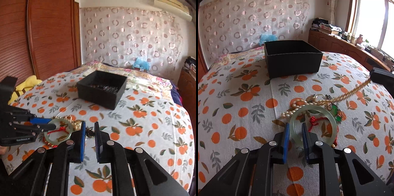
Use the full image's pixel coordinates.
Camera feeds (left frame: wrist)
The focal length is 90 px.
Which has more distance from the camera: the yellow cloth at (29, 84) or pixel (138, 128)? The yellow cloth at (29, 84)
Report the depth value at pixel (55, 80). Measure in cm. 41.7 centimeters
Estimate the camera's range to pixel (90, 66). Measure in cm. 136.1 centimeters
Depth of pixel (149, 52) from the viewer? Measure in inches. 62.3 inches
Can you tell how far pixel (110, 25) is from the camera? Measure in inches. 61.5 inches
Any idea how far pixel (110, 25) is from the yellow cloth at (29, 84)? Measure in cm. 197.7 centimeters
